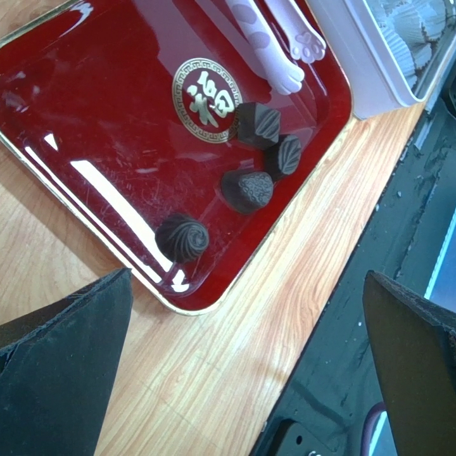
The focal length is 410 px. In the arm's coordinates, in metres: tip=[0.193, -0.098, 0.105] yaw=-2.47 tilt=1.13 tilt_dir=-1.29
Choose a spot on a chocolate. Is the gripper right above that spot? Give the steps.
Chocolate: pixel (180, 236)
Spot straight below the gripper: (145, 281)
Offset right in the image ≈ 0.021 m
Offset up in the image ≈ 0.024 m
Image right, in the arm's axes = (cos(yaw), sin(yaw)) = (cos(-2.47), sin(-2.47)) = (-0.783, -0.622)
Image up, in the arm's axes = (-sin(yaw), cos(yaw)) = (0.622, -0.783)
Move = offset right * image right + offset up * image up = 0.021 * (-0.783, -0.622) + 0.024 * (0.622, -0.783) = (-0.002, -0.032) m
Goal = tip + move = (0.193, -0.098) + (-0.002, -0.032) = (0.191, -0.130) m
Distance to move = sqrt((-0.002)^2 + (-0.032)^2) = 0.032 m
Lined up (within 0.02 m)? 0.032 >= 0.02, so no
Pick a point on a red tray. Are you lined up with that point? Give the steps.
Red tray: pixel (82, 94)
Spot straight below the gripper: (145, 281)
Offset right in the image ≈ -0.035 m
Offset up in the image ≈ 0.096 m
Image right, in the arm's axes = (cos(yaw), sin(yaw)) = (cos(-2.47), sin(-2.47)) = (-0.783, -0.622)
Image up, in the arm's axes = (-sin(yaw), cos(yaw)) = (0.622, -0.783)
Move = offset right * image right + offset up * image up = -0.035 * (-0.783, -0.622) + 0.096 * (0.622, -0.783) = (0.087, -0.053) m
Goal = tip + move = (0.193, -0.098) + (0.087, -0.053) = (0.280, -0.151) m
Distance to move = sqrt(0.087^2 + (-0.053)^2) = 0.102 m
Lined up (within 0.02 m)? 0.102 >= 0.02, so no
